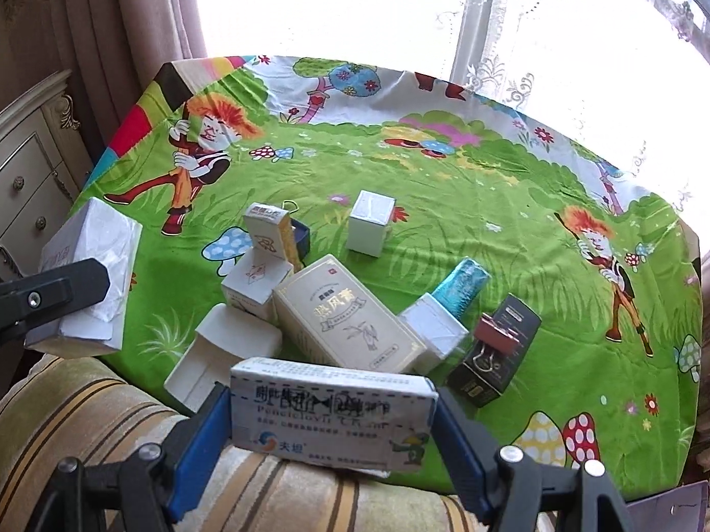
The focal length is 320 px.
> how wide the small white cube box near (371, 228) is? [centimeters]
About 3.5cm
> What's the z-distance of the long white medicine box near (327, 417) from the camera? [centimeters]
About 10.2cm
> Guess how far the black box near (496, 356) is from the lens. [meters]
About 0.198m
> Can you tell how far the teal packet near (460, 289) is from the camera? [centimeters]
About 24.2cm
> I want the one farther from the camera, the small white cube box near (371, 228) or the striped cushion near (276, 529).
The small white cube box
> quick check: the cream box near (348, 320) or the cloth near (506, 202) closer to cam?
The cream box
